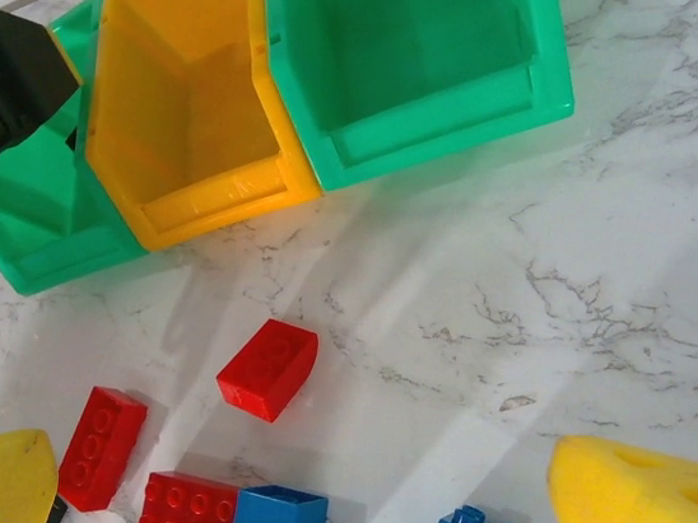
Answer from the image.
Across and up/down, how far is the orange-yellow bin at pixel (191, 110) from where the TCP is pointing?
a. right by 0.084 m; down by 0.022 m
b. left by 0.084 m; down by 0.022 m
c. right by 0.084 m; up by 0.022 m
d. left by 0.084 m; up by 0.022 m
d.
If we only count the gripper's forward direction, how far is the orange-yellow bin from the fingertips?
a. 0.205 m
b. 0.317 m
b.
